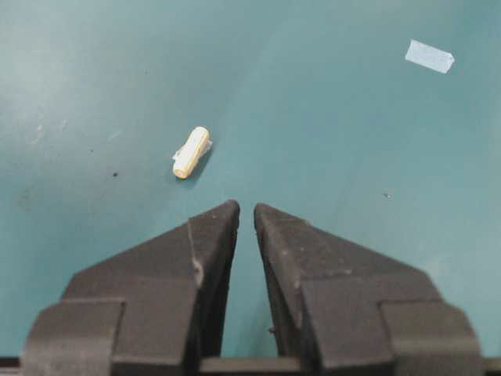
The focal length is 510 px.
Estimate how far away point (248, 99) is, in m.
0.24
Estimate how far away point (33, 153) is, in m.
0.20
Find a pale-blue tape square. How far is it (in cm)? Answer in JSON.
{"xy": [430, 57], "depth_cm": 27.9}
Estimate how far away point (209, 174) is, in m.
0.21
